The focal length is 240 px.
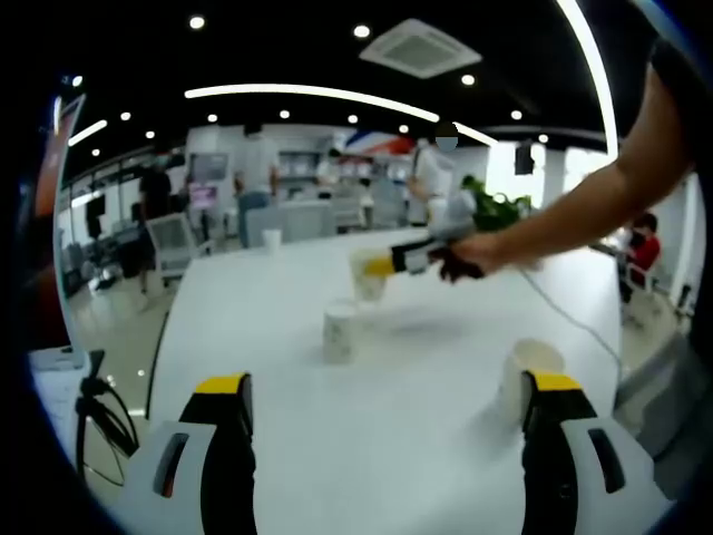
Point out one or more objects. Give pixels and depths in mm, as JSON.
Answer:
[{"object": "held cup", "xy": [367, 289], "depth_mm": 391}, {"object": "white table", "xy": [445, 424], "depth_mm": 247}]

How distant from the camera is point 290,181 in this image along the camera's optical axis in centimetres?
445.1

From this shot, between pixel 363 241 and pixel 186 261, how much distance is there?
156.5 centimetres

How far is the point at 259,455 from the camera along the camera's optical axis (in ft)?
0.60

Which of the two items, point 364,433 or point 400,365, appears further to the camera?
point 400,365

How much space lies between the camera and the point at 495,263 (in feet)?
1.17

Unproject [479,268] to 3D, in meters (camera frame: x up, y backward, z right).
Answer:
(0.010, -0.381, 0.169)

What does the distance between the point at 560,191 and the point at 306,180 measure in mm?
5765

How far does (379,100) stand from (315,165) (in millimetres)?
2115

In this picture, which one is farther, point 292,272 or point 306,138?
point 306,138

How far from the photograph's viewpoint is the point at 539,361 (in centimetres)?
21.1

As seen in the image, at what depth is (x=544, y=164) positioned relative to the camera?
4.19 metres

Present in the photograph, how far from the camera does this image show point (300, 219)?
1.08 metres

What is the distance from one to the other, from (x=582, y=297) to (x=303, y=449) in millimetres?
860

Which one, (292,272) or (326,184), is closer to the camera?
(292,272)

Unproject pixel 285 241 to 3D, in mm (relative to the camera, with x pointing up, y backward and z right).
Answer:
(155, -1052, -449)

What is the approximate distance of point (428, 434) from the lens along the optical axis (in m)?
0.23

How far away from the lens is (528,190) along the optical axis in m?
4.72
